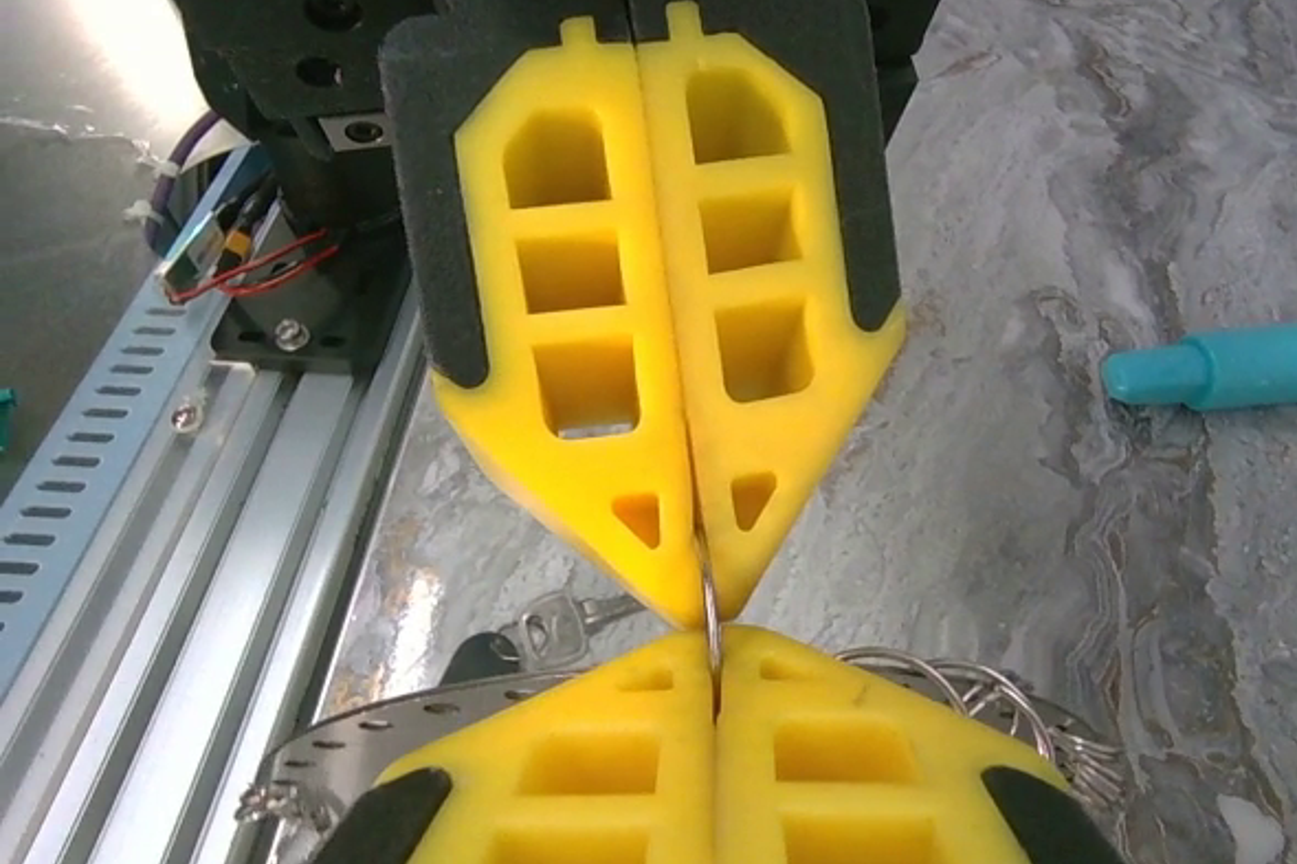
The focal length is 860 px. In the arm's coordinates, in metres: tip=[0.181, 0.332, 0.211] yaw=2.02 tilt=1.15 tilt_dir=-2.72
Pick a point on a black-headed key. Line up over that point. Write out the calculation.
Black-headed key: at (471, 660)
Spot straight below the gripper: (716, 675)
Error right in the picture ≈ -0.066 m
Error up in the picture ≈ 0.072 m
Picture right, in the arm's axes = (cos(yaw), sin(yaw)) = (cos(2.02), sin(2.02)) = (-0.434, 0.901)
Picture up, in the arm's axes = (-sin(yaw), cos(yaw)) = (-0.901, -0.434)
Move = error right × picture right + error up × picture up = -0.066 × (-0.434, 0.901) + 0.072 × (-0.901, -0.434) = (-0.036, -0.091) m
New position = tip + move = (0.181, 0.332) + (-0.036, -0.091) = (0.145, 0.241) m
Distance to move = √((-0.036)² + (-0.091)²) = 0.098 m
Lined up before the move (within 0.02 m)? 0.098 ≥ 0.02, so no
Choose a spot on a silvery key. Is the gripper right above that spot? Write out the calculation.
Silvery key: at (550, 627)
Spot straight below the gripper: (716, 675)
Error right in the picture ≈ -0.042 m
Error up in the picture ≈ 0.085 m
Picture right, in the arm's axes = (cos(yaw), sin(yaw)) = (cos(2.02), sin(2.02)) = (-0.434, 0.901)
Picture up, in the arm's axes = (-sin(yaw), cos(yaw)) = (-0.901, -0.434)
Move = error right × picture right + error up × picture up = -0.042 × (-0.434, 0.901) + 0.085 × (-0.901, -0.434) = (-0.058, -0.075) m
New position = tip + move = (0.181, 0.332) + (-0.058, -0.075) = (0.123, 0.257) m
Distance to move = √((-0.058)² + (-0.075)²) = 0.095 m
Lined up (within 0.02 m)? 0.095 ≥ 0.02, so no
